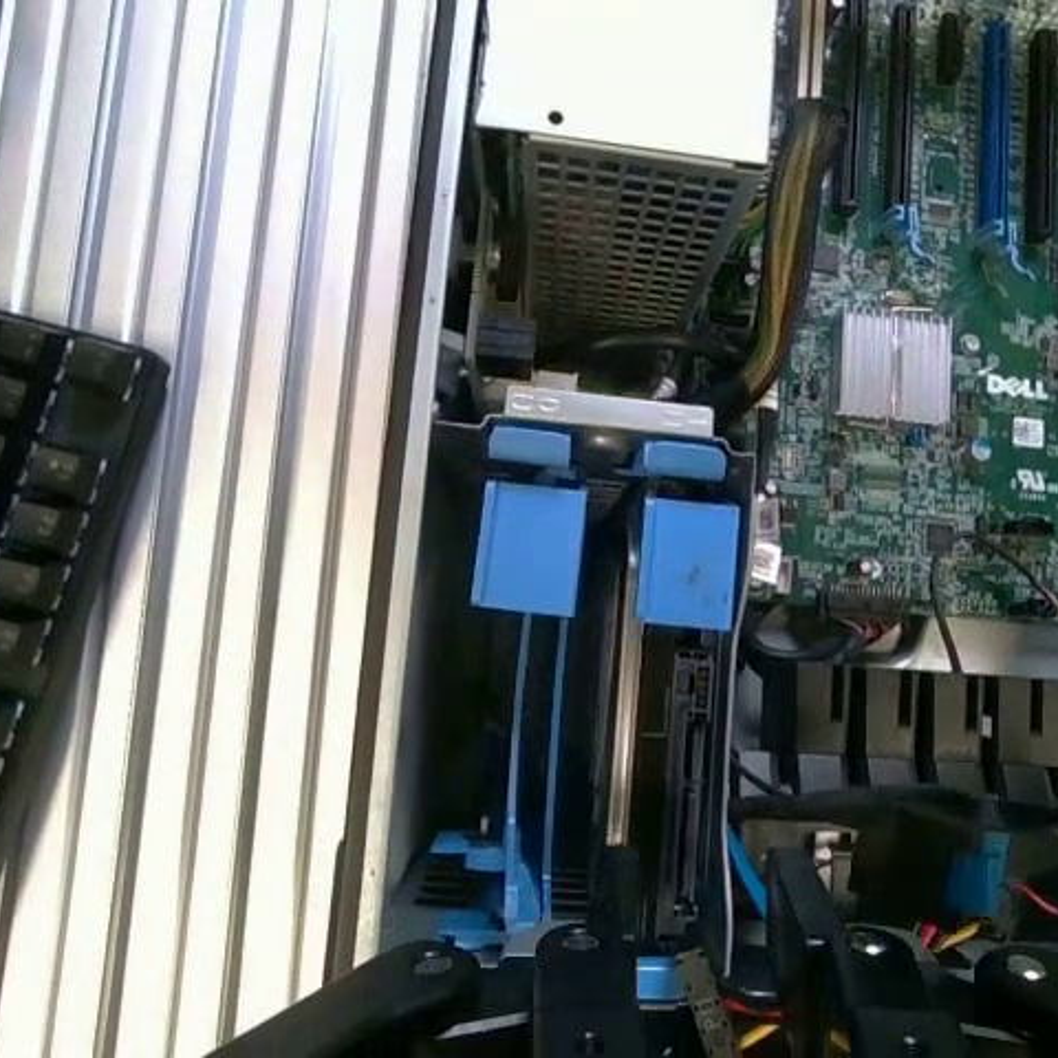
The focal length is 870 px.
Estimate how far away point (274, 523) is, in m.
0.327
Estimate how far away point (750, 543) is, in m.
0.183
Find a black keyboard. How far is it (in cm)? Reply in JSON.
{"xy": [45, 408], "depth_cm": 29.1}
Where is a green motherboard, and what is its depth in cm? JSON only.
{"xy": [975, 386], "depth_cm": 33.7}
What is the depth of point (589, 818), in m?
0.201
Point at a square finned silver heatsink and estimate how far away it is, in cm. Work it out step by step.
Location: (895, 353)
Edge pixels: (840, 368), (951, 368)
Size in the image = 951 - 840 = 111 px
Physical size: about 4.3 cm
Distance = focal length * physical size / size in the image = 870 * 4.3 / 111 = 33.7 cm
